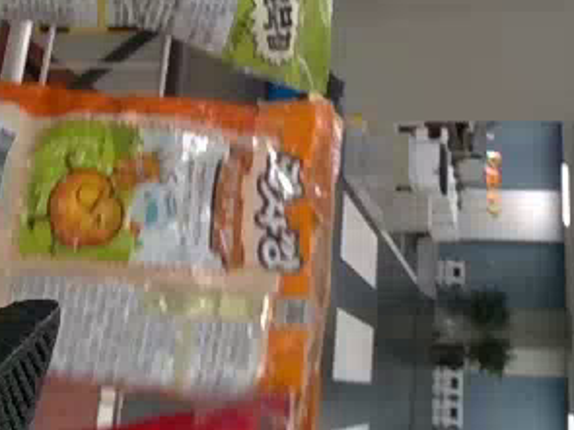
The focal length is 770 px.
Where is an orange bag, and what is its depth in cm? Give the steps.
Location: (172, 218)
Opposite edges: (78, 378), (118, 99)
Size in pixels = √((118 - 78)² + (378 - 99)²) = 282 px
Physical size ≈ 12.8 cm
Depth = focal length × physical size / size in pixels = 770 × 12.8 / 282 = 35.0 cm
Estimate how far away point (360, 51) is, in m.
1.96
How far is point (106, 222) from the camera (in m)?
0.34
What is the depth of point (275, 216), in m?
0.38
